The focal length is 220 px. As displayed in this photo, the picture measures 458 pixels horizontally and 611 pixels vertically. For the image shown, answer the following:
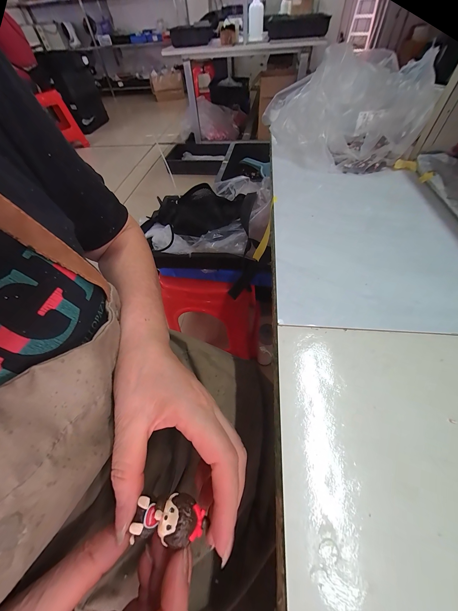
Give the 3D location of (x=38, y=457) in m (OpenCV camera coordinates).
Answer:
(-0.097, 0.078, 0.114)

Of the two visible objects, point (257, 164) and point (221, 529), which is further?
point (257, 164)

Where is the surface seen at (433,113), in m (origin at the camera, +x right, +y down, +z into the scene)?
(0.292, -0.274, 0.320)

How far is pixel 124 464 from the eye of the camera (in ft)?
0.469

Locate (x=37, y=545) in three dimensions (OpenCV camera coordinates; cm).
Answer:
(-9.5, 11.9, 11.1)

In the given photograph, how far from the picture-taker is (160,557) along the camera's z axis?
152 millimetres

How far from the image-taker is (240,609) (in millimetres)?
240

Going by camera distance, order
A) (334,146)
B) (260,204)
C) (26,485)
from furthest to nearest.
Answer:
(260,204)
(334,146)
(26,485)

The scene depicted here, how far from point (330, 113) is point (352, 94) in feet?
0.219

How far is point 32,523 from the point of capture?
4.35 inches

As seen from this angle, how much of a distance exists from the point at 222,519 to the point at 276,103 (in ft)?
2.268

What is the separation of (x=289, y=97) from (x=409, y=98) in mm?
235

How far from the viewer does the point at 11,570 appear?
4.04 inches

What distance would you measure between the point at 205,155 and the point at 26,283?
270.5cm

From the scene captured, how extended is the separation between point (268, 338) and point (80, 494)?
2.291 feet

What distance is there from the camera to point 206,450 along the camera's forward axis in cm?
14.3

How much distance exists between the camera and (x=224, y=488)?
0.435 ft

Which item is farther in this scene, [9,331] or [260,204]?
[260,204]

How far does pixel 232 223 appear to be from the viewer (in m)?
0.506

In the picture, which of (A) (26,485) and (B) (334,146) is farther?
(B) (334,146)

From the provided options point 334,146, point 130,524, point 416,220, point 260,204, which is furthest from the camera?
point 260,204

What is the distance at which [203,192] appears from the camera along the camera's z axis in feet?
1.890

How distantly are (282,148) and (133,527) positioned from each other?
0.551 meters
